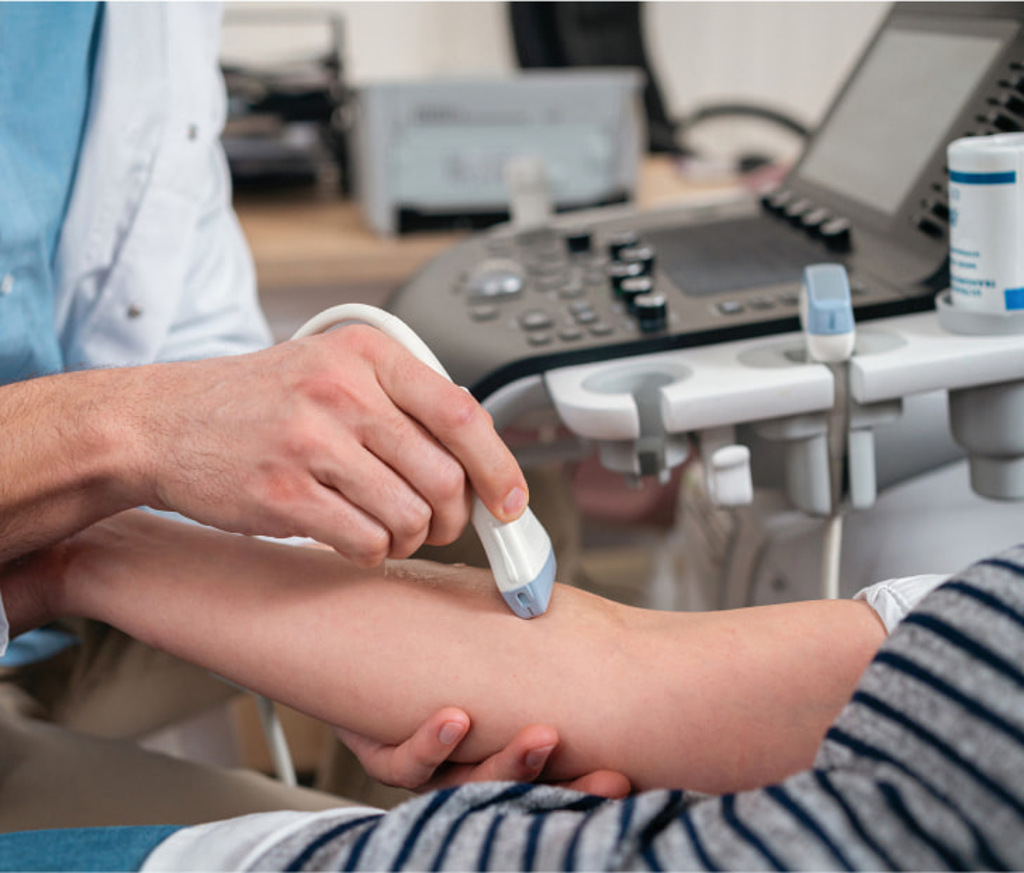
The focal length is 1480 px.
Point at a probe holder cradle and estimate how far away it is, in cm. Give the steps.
Location: (688, 405)
Edges: (561, 419), (832, 391)
Span in the image = sqrt((832 - 561)^2 + (419 - 391)^2) = 272 px
Real span: about 15.3 cm
Depth = focal length * real span / span in the image = 1480 * 15.3 / 272 = 83.2 cm
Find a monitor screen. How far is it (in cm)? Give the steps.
Location: (896, 111)
Edges: (832, 190), (1009, 27)
Span in the image = sqrt((1009 - 832)^2 + (190 - 27)^2) = 241 px
Real span: about 16.4 cm
Depth = focal length * real span / span in the image = 1480 * 16.4 / 241 = 100.7 cm
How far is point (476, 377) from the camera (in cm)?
87.7
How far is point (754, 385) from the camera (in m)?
0.822
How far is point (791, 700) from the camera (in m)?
0.729
